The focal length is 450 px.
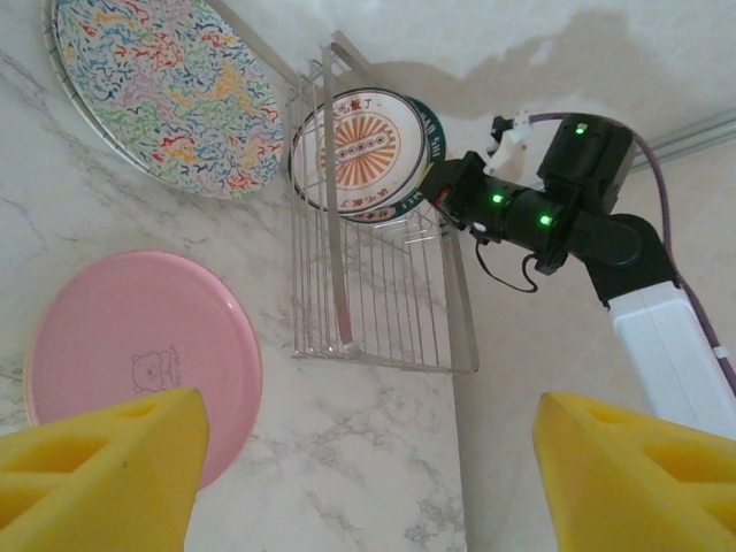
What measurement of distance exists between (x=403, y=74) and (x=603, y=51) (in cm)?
27.6

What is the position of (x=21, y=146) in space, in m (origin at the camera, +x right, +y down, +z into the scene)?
(-0.268, -0.099, 0.345)

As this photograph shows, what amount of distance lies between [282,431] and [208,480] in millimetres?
120

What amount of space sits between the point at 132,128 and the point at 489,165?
1.160ft

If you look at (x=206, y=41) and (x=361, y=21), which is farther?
(x=361, y=21)

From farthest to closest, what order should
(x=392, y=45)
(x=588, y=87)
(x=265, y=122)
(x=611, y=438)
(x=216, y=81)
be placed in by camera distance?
(x=588, y=87), (x=392, y=45), (x=265, y=122), (x=216, y=81), (x=611, y=438)

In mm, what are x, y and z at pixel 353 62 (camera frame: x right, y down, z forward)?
(-18, -292, 620)

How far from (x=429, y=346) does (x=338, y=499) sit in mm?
337

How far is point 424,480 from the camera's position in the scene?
26.41 inches

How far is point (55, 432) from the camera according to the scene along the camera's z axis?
7.2cm

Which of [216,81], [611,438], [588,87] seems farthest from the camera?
[588,87]

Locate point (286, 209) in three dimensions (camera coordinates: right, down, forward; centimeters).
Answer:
(-10.2, -8.3, 58.0)

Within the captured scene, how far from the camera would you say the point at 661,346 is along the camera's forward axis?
0.35 m

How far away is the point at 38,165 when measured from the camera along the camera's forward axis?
1.154 ft

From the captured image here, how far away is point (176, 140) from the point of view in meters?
0.45

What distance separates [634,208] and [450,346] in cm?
41.1

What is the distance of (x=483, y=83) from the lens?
66.4 cm

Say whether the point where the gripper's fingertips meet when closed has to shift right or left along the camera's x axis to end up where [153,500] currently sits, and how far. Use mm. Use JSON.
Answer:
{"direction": "left", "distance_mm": 36}

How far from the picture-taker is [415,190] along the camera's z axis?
0.53 meters

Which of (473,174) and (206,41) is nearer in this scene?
(473,174)

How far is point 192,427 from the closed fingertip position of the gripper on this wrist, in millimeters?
36

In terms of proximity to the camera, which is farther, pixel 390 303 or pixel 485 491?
pixel 485 491

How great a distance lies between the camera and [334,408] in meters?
0.55

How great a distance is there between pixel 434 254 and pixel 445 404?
0.963 ft

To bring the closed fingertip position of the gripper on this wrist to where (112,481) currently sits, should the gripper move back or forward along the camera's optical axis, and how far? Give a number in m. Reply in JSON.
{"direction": "back", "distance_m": 0.032}

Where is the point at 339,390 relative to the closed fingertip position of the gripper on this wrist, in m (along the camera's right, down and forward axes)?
(-0.035, 0.118, 0.475)

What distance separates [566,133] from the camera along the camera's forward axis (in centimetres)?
41.0
